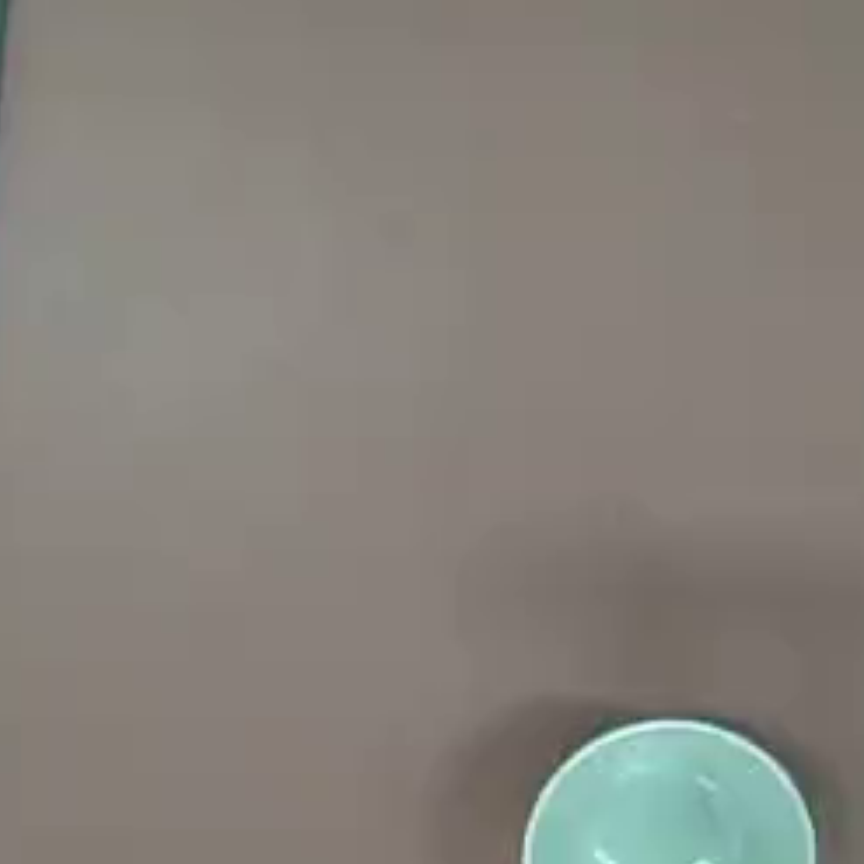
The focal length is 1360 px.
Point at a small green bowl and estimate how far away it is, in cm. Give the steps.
Position in the image: (666, 841)
Edge pixels: (522, 862), (813, 862)
Size in the image = 813 - 522 = 291 px
Physical size ~ 12.1 cm
Distance = focal length * physical size / size in the image = 1360 * 12.1 / 291 = 56.5 cm
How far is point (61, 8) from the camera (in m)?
0.570
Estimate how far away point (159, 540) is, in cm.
59.9
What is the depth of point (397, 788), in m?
0.612
